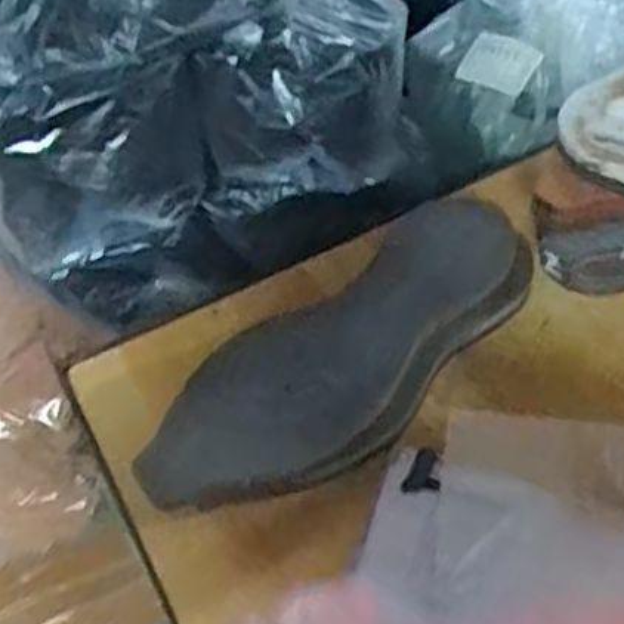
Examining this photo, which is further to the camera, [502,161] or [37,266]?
[502,161]

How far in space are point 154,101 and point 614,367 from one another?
380mm

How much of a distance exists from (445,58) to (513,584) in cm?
54.6

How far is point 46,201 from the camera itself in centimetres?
70.0

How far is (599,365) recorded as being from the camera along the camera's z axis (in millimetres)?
688

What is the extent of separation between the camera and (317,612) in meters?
0.278

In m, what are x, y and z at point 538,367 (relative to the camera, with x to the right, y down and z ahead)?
(0.164, 0.040, 0.691)

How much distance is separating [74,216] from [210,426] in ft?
0.667

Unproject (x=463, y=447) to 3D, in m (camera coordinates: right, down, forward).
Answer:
(0.102, 0.091, 0.643)

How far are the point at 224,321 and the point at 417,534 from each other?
24.9cm

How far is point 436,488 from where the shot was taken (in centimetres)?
61.8

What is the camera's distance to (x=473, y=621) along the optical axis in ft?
1.788

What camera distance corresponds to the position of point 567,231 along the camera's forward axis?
0.628 m

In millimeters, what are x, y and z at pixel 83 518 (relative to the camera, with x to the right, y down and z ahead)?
(-214, 194, 910)

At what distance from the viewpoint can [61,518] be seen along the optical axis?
0.900 m

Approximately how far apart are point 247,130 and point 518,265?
230mm

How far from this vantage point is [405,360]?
64.6cm

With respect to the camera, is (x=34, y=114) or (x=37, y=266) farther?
(x=37, y=266)

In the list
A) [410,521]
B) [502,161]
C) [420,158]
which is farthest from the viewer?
[420,158]

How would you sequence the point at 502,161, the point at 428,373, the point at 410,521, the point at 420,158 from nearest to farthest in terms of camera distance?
the point at 410,521, the point at 428,373, the point at 502,161, the point at 420,158

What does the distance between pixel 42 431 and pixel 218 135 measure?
294mm

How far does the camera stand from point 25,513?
89.0 centimetres

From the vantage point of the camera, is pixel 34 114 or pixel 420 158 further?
pixel 420 158
